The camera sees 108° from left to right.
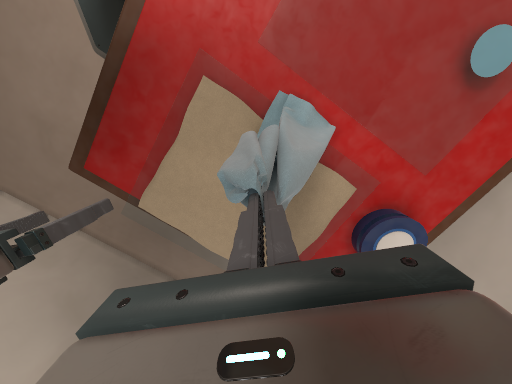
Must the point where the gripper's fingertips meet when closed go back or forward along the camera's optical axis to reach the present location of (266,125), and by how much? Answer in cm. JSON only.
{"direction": "forward", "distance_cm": 28.4}

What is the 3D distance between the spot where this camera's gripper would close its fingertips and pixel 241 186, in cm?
3.1

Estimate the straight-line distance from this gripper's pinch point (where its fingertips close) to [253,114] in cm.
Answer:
35.4

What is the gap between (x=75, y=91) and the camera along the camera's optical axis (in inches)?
45.20

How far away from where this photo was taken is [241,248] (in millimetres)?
110

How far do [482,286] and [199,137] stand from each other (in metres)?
1.282

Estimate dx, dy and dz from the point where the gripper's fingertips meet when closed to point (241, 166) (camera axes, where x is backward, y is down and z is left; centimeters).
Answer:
(-1.6, -4.2, 2.5)

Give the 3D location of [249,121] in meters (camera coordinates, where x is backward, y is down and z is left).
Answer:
(-0.495, -0.188, 0.017)

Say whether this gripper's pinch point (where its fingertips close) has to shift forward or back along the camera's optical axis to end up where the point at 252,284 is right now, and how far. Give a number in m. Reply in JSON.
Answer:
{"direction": "back", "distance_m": 0.139}

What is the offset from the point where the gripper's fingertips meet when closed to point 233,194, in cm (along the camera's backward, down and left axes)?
(-0.4, -0.8, 3.4)

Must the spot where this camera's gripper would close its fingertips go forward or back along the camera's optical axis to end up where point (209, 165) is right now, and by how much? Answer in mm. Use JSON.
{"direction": "forward", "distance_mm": 326}

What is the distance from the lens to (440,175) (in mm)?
535

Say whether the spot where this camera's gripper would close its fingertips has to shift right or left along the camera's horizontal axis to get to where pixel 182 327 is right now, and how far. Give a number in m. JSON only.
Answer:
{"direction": "left", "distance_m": 0.031}

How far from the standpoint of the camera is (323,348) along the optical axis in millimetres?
45

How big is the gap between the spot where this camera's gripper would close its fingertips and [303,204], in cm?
38.4

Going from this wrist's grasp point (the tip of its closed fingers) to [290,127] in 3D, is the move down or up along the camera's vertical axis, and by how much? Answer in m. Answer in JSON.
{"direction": "up", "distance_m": 0.156}

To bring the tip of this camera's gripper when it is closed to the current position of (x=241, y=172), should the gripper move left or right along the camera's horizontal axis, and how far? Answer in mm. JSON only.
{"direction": "left", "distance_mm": 24}

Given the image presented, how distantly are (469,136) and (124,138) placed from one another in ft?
3.093

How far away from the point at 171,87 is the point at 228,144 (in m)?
0.200

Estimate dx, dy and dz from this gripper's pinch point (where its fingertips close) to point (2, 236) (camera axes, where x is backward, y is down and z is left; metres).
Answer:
(-0.008, 0.041, 0.302)
